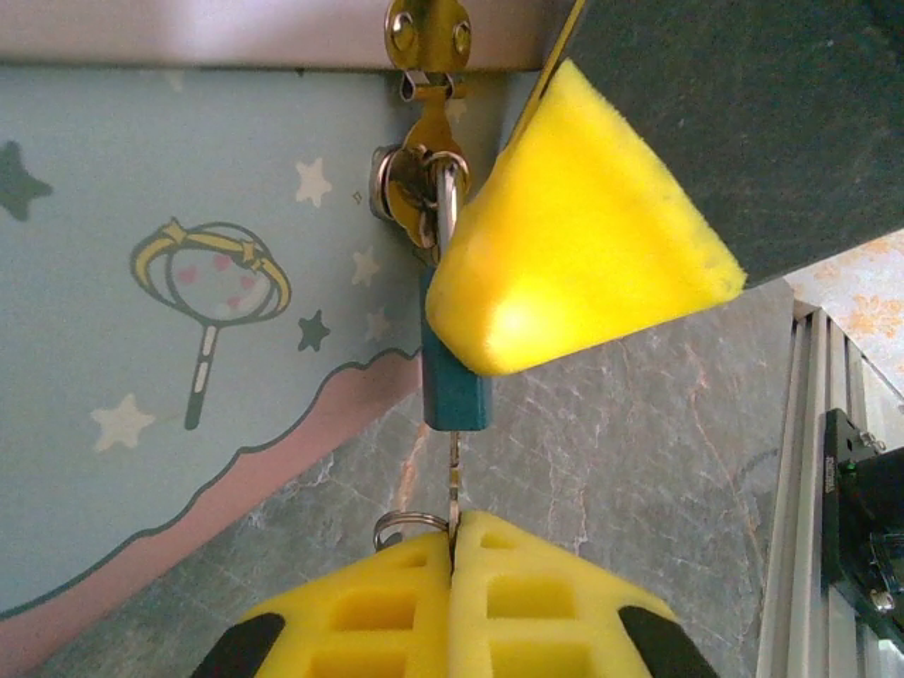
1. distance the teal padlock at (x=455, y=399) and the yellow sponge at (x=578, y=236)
~3.0 centimeters
